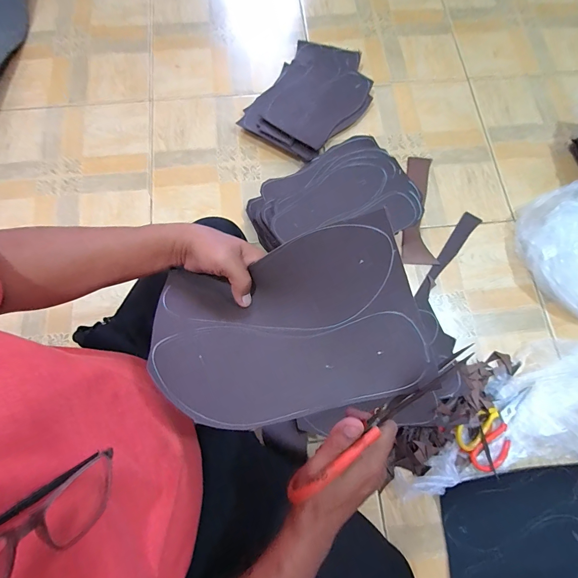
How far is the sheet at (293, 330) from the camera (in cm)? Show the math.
Opposite edges: (150, 375), (413, 298)
Real span ≈ 27.9 cm
Apparent span = √((413 − 150)² + (375 − 298)²) = 274 px
Focal length ≈ 320 px
Depth = focal length × real span ÷ apparent span = 320 × 27.9 ÷ 274 = 32.6 cm
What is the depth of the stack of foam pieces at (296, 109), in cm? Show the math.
Opposite edges: (356, 51), (279, 149)
Real span ≈ 30.2 cm
Apparent span = √((356 − 279)² + (149 − 51)²) = 125 px
Depth = focal length × real span ÷ apparent span = 320 × 30.2 ÷ 125 = 77.3 cm
